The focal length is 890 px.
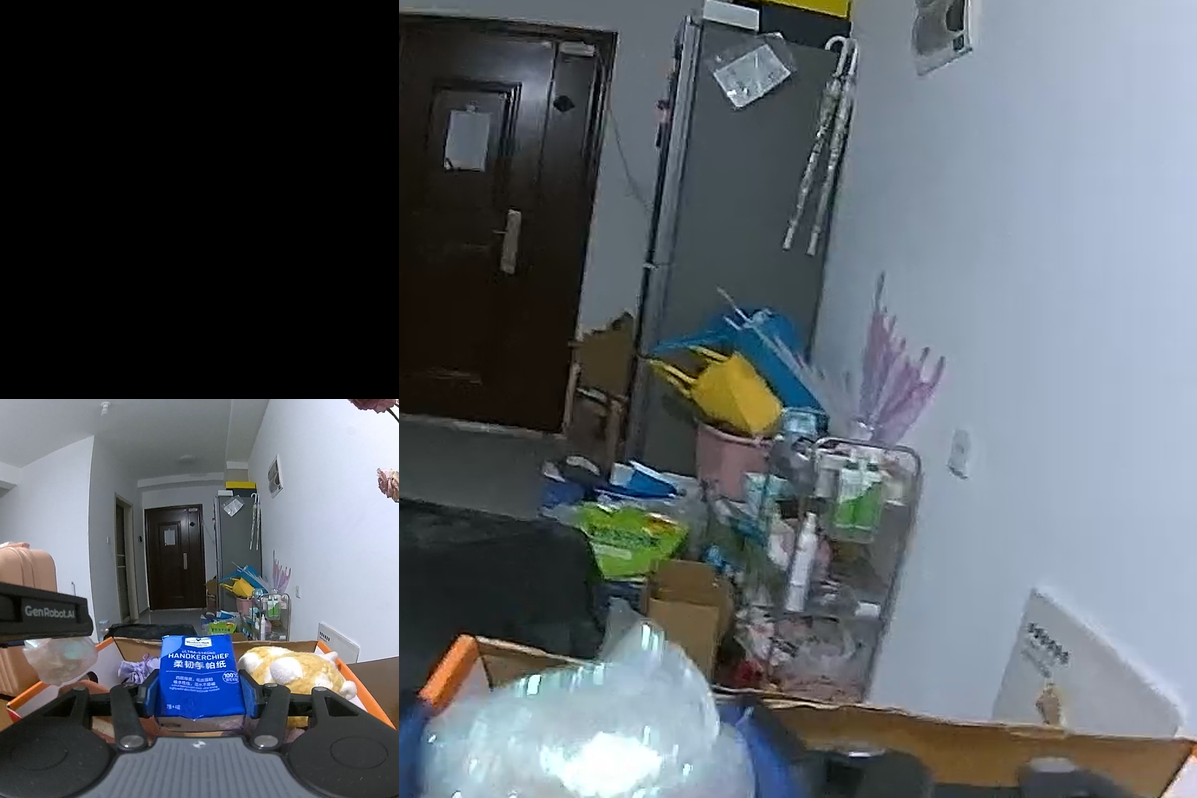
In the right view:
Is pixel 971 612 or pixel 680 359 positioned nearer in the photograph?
pixel 971 612

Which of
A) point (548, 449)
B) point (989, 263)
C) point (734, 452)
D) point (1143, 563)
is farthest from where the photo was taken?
point (548, 449)

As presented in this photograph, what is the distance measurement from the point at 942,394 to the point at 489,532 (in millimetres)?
1132

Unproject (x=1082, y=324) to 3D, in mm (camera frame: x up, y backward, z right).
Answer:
(125, -1389, 467)

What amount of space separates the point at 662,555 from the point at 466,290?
2.481 meters

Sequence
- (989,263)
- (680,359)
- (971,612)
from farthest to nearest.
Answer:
1. (680,359)
2. (989,263)
3. (971,612)

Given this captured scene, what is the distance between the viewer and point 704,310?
2801 millimetres

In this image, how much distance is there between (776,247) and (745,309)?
0.734 feet

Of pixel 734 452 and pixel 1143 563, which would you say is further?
pixel 734 452

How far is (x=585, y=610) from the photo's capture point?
37.78 inches

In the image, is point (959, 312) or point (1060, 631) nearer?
point (1060, 631)

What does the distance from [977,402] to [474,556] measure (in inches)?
42.20

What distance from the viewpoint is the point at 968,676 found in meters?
1.531

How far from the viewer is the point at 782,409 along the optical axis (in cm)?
219.8

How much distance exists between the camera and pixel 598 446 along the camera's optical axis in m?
3.865

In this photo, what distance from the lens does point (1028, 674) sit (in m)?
1.319

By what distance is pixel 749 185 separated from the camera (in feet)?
9.123

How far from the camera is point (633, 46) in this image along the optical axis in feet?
13.928

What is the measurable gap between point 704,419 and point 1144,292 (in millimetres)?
1588

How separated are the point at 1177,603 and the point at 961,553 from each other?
25.51 inches

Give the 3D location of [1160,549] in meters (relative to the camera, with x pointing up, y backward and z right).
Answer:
(-0.182, -1.106, 0.494)

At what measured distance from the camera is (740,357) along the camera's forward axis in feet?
8.129

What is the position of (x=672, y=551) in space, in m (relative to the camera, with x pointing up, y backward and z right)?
(-0.427, -2.453, -0.348)
